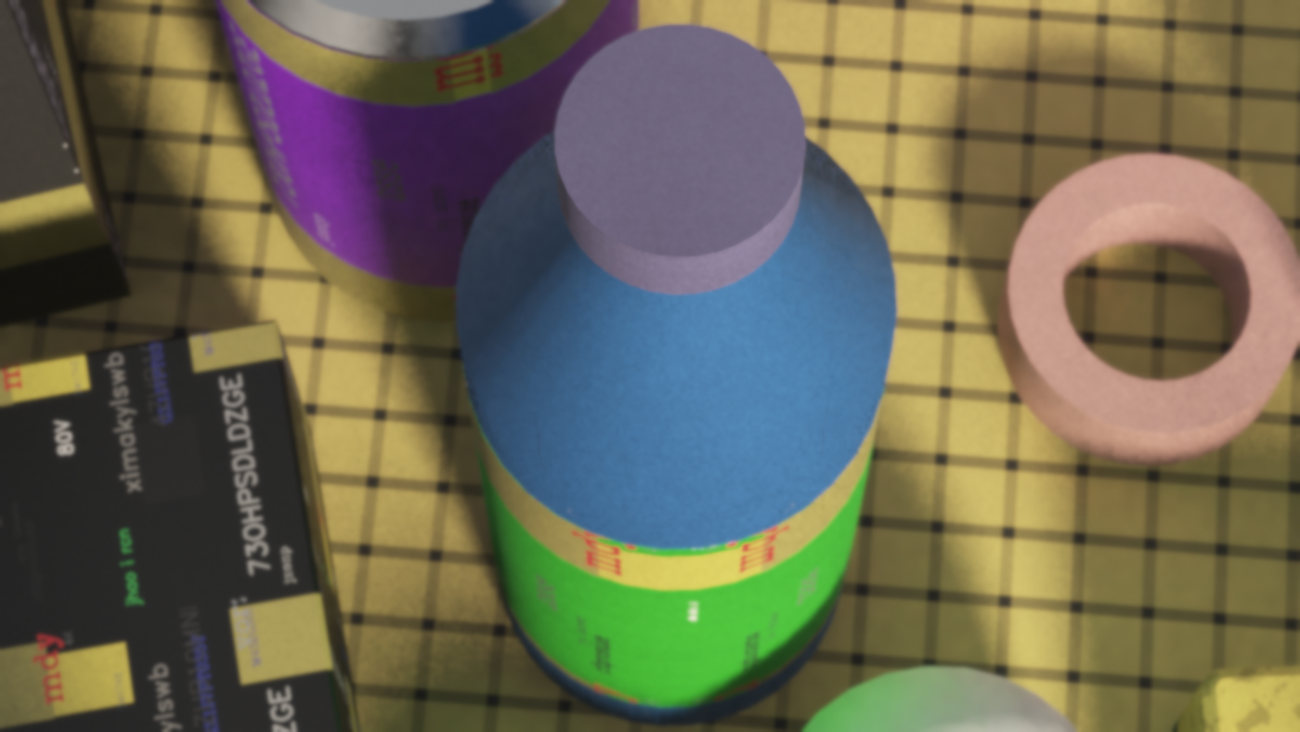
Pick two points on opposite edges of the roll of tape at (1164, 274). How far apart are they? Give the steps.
Physical span ~ 5.4 cm
Endpoints: (1088, 453), (1211, 166)
Span in the image = sqrt((1211 - 1088)**2 + (453 - 166)**2) = 312 px
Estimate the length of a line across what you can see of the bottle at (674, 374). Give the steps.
Physical span ~ 5.8 cm
Endpoints: (458, 333), (878, 414)
Span in the image = sqrt((878 - 458)**2 + (414 - 333)**2) = 428 px
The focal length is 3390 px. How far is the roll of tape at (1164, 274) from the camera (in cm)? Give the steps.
Depth = focal length * physical span / span in the image = 3390 * 5.4 / 312 = 58.7 cm
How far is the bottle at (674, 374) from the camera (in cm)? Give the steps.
Depth = focal length * physical span / span in the image = 3390 * 5.8 / 428 = 45.9 cm
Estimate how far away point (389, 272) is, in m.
0.568
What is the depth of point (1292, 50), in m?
0.610
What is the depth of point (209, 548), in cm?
51.6
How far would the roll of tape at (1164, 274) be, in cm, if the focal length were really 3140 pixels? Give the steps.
Depth = focal length * physical span / span in the image = 3140 * 5.4 / 312 = 54.3 cm
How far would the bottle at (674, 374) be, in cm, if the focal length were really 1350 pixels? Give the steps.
Depth = focal length * physical span / span in the image = 1350 * 5.8 / 428 = 18.3 cm
